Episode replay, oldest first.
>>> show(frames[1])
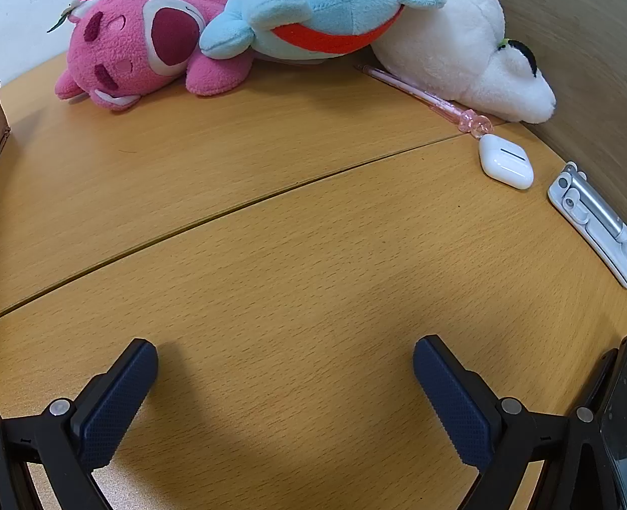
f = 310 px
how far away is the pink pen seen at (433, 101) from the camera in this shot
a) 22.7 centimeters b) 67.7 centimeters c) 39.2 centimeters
a)
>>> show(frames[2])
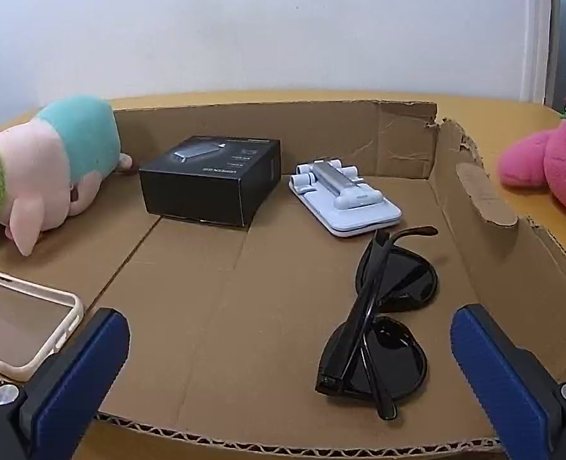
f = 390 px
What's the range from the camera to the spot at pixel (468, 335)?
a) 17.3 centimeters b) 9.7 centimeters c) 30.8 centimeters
b)
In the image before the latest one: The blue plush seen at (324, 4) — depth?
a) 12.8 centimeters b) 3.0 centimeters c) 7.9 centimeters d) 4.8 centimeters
a)
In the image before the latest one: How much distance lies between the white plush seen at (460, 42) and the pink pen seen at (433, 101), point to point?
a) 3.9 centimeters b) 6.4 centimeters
b)
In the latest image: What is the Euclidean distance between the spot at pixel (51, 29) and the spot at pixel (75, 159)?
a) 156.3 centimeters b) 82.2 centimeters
b)
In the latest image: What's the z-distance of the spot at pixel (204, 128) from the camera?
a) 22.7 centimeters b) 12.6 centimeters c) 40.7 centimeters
c)
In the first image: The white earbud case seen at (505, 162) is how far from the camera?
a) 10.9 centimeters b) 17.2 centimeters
b)
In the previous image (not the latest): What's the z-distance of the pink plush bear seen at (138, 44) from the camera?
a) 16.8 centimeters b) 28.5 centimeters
a)
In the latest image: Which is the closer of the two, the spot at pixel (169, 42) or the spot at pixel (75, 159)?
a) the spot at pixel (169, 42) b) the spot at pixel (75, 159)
b)
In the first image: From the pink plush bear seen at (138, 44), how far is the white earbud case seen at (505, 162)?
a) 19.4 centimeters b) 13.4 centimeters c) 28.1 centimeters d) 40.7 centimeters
c)
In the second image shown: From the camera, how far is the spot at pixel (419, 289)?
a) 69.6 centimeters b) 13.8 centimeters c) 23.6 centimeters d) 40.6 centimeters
c)
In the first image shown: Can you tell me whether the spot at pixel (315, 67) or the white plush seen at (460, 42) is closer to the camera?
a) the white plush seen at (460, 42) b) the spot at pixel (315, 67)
a)
